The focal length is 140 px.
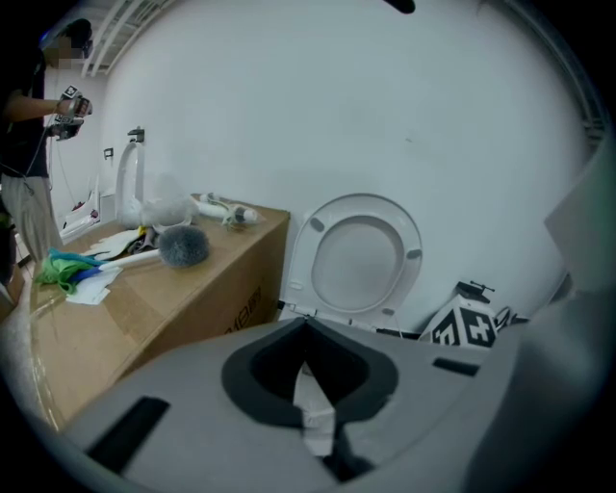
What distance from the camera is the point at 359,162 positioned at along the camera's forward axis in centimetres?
46.5

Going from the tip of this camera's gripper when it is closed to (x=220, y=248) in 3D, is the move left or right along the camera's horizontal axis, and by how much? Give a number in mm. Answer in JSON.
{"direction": "left", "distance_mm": 214}

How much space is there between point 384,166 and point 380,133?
0.12 meters

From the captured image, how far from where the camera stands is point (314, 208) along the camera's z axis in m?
0.57

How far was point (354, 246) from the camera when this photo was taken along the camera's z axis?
0.37 meters

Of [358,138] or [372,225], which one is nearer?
[372,225]

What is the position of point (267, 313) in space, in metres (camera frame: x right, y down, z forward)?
(-0.189, 0.318, 0.643)

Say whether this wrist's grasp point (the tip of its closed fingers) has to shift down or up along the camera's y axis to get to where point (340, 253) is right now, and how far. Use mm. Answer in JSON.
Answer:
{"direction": "up", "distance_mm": 34}

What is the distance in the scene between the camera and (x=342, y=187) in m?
0.52

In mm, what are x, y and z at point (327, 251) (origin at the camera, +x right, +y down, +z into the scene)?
(56, 14, 391)

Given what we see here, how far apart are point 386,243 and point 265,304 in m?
0.52

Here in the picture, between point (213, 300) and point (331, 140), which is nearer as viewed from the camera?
point (213, 300)

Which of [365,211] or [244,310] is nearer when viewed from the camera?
[365,211]

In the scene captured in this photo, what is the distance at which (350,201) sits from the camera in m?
0.33

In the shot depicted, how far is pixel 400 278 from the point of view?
0.35 m

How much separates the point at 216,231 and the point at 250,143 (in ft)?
1.31

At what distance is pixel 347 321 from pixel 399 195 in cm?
49.7

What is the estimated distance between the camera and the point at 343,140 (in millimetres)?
444

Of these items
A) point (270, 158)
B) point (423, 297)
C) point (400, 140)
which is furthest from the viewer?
point (423, 297)

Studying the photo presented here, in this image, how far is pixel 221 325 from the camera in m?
0.29

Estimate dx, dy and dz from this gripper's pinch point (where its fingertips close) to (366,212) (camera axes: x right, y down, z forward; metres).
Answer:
(0.133, -0.135, 0.216)

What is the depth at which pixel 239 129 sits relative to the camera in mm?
486

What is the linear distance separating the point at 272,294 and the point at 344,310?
0.37 m

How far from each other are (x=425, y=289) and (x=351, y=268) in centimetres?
56.3

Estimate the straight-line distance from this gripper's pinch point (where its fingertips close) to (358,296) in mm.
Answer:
358

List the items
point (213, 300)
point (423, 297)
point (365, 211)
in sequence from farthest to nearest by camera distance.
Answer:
point (423, 297)
point (365, 211)
point (213, 300)

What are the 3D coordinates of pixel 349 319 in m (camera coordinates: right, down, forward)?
(0.146, 0.248, 0.456)
